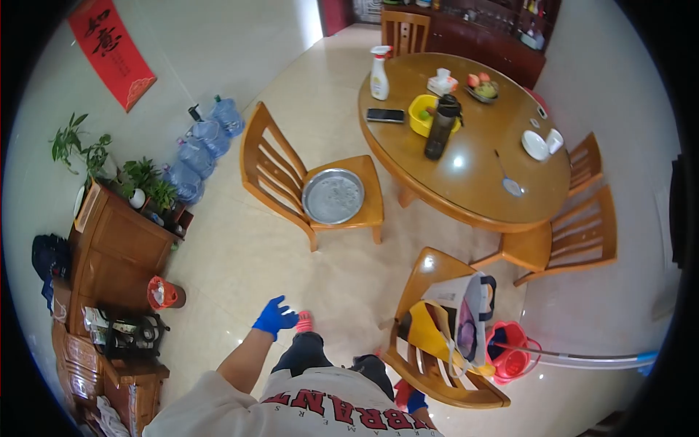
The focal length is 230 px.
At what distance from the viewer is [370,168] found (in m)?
1.17

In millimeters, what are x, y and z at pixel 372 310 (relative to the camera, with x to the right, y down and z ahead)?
(166, 586, 1257)

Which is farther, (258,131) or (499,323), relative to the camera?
(499,323)

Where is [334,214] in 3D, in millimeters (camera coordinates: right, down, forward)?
(-47, 3, 1056)

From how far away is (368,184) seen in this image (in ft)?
3.66

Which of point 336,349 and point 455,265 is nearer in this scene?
point 455,265

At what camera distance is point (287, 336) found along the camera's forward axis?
1.21 m

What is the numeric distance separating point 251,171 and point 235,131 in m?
1.58

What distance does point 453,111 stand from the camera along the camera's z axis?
589 millimetres

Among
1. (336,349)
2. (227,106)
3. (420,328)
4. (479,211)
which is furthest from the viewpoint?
(227,106)

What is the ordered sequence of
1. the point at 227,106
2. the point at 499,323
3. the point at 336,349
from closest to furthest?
the point at 499,323 < the point at 336,349 < the point at 227,106

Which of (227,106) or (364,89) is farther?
(227,106)

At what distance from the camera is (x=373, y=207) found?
108.3 cm

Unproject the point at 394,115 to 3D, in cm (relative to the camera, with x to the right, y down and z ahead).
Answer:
(24.1, -47.8, 100.4)

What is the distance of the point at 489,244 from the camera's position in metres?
1.53

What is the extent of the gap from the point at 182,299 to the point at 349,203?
1.59 m

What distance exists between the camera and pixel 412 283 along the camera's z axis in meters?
0.94

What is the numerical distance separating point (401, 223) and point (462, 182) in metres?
0.76

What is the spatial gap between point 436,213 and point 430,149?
82.1cm

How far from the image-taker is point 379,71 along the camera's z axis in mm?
828

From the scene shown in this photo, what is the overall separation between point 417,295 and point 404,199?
79.0 cm

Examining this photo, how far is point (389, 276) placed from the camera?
134.4 cm

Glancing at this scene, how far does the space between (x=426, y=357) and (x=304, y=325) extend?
83.2 cm
